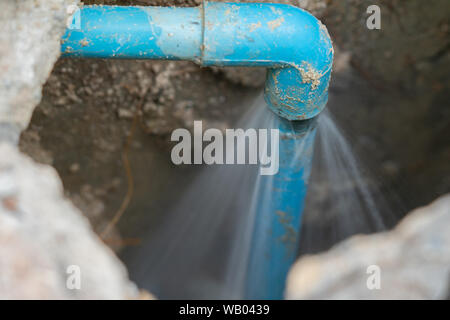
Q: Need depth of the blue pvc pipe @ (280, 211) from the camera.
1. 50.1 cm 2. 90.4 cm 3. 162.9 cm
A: 1.
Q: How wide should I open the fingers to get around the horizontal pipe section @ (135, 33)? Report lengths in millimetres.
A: 27 mm.
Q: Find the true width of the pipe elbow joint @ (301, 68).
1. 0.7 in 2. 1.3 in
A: 2.
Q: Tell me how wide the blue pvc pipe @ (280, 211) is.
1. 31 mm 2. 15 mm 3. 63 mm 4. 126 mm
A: 1.
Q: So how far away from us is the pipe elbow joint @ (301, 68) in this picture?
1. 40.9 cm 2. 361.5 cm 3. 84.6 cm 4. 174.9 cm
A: 1.
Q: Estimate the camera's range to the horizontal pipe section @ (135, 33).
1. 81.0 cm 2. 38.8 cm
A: 2.
